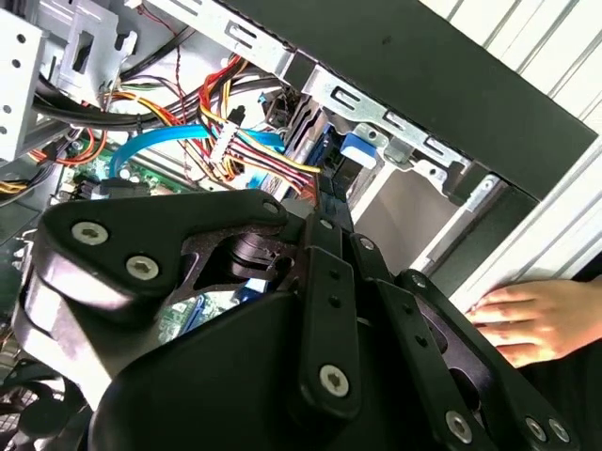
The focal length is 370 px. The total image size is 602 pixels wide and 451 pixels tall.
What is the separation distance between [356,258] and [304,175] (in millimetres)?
65

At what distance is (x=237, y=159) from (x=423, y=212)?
135 millimetres

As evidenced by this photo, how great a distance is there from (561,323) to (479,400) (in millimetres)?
364

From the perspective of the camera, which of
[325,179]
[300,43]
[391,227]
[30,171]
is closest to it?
[300,43]

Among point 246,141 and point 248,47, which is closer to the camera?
point 248,47

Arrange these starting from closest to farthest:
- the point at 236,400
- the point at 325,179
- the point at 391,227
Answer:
1. the point at 236,400
2. the point at 325,179
3. the point at 391,227

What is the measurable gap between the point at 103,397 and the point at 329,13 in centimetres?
13.4

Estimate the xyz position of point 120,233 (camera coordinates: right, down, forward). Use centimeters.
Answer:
(-3.7, 0.2, 7.6)

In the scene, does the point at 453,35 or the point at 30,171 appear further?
the point at 30,171

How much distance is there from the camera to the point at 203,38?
284mm

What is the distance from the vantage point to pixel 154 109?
248 millimetres

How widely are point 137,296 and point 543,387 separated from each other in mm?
624

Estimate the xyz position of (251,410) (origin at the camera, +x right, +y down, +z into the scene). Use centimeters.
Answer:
(-0.8, 3.1, 6.1)

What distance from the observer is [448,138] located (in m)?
0.157

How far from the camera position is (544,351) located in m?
0.378

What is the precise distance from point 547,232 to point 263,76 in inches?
13.32

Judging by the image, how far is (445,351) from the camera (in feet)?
0.354

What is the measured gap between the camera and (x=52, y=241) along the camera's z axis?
0.217 feet

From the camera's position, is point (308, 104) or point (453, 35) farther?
point (308, 104)

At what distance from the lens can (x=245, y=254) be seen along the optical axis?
0.365ft

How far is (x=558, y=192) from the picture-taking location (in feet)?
1.205

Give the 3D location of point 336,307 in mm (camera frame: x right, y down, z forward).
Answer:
(8, 19, 83)

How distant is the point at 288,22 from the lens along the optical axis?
13.3 cm
